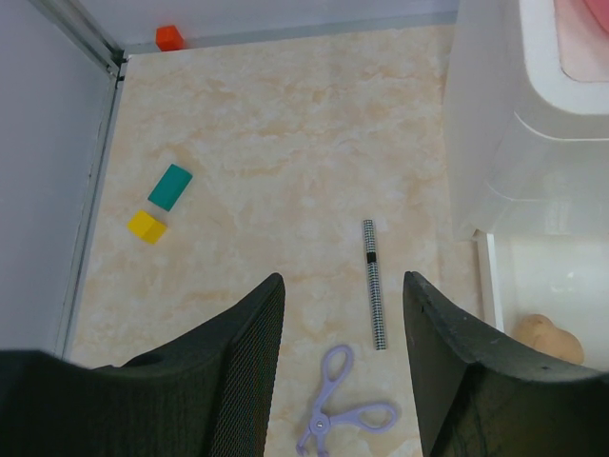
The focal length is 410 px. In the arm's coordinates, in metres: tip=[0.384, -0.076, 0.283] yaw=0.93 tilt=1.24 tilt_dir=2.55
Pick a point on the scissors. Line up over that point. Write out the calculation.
Scissors: at (321, 421)
Where the gripper would land: (376, 347)
Gap right in the image ~ -0.051 m
Gap up in the image ~ -0.064 m
Image right, in the arm's axes = (cos(yaw), sin(yaw)) = (cos(0.93), sin(0.93)) = (0.598, 0.802)
Image up, in the arm's axes = (-sin(yaw), cos(yaw)) = (-0.802, 0.598)
Move = gap right * image right + gap up * image up = -0.051 * (0.598, 0.802) + (-0.064) * (-0.802, 0.598) = (0.021, -0.079) m
Target = tip + move = (0.384, -0.076) + (0.021, -0.079) = (0.405, -0.155) m
Length of the move = sqrt(0.021**2 + (-0.079)**2) = 0.082 m
Already lined up (within 0.02 m)? 0.082 >= 0.02, so no
